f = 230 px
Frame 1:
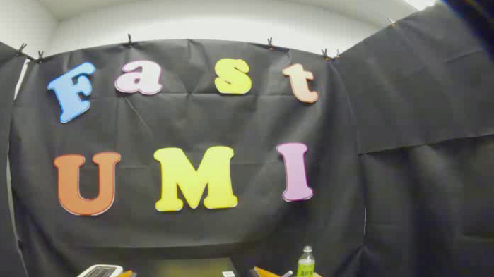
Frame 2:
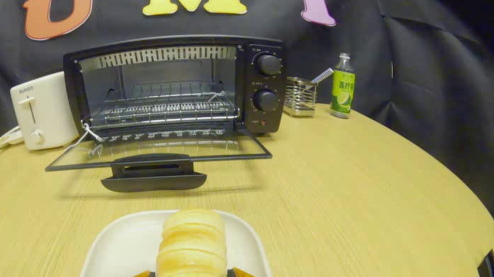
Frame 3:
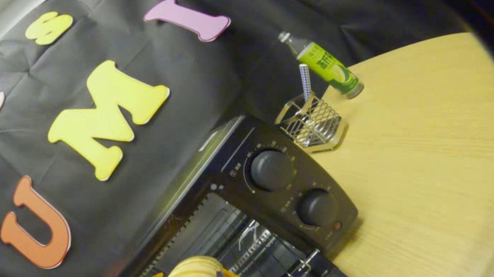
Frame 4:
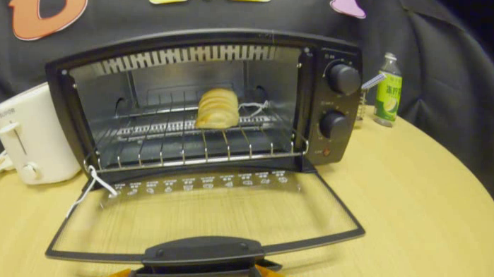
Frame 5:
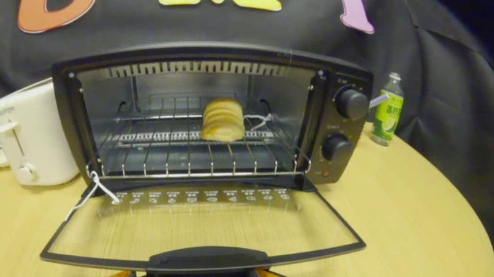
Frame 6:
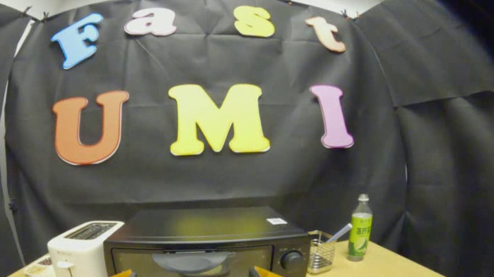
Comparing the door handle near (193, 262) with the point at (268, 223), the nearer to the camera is the door handle near (193, 262).
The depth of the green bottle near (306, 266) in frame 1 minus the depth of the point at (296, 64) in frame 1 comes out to -74.4 cm.
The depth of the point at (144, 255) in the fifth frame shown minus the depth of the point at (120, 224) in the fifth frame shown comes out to -3.0 cm.
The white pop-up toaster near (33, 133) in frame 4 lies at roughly 20.3 cm from the camera.
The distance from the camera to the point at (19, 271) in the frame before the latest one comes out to 10.3 cm.
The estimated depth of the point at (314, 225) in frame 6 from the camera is 78.9 cm.
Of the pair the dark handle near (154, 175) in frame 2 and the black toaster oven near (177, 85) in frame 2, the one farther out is the black toaster oven.
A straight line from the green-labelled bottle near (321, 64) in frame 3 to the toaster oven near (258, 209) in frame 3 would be 36.3 cm long.
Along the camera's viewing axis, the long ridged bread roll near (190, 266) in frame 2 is 11.9 cm out.
